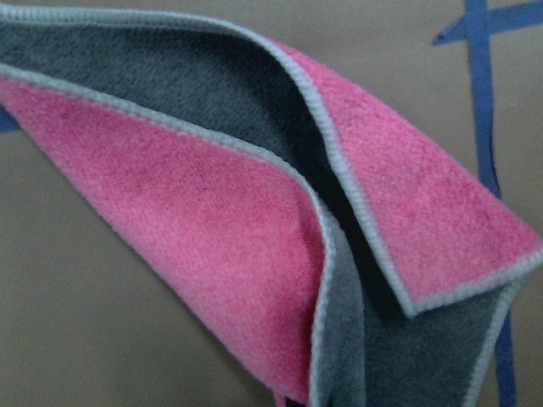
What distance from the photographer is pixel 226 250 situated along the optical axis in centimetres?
15.9

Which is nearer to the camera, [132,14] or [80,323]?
[132,14]

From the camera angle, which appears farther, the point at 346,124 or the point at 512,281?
the point at 512,281

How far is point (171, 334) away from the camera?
176mm

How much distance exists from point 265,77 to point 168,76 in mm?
38

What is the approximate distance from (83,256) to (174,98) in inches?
3.01

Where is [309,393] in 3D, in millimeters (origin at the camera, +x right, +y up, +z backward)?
(15, -76, -156)

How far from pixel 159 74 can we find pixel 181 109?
1.6 cm

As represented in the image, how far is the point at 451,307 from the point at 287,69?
12.1cm

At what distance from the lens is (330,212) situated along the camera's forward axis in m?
0.160

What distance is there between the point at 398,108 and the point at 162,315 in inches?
5.35

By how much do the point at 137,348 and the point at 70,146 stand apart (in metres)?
0.093

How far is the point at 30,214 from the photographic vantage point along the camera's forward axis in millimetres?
160

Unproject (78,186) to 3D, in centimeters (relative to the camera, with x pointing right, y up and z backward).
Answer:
(-7.7, 0.6, -15.6)

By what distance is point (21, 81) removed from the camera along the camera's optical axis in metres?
0.148

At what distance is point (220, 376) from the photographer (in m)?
0.183

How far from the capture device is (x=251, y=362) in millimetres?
156

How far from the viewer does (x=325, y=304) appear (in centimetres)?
15.2

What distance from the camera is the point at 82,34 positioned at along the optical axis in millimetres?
148

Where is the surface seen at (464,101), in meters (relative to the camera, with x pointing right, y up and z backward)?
(0.082, 0.043, -0.168)

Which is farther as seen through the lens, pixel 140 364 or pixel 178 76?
pixel 140 364
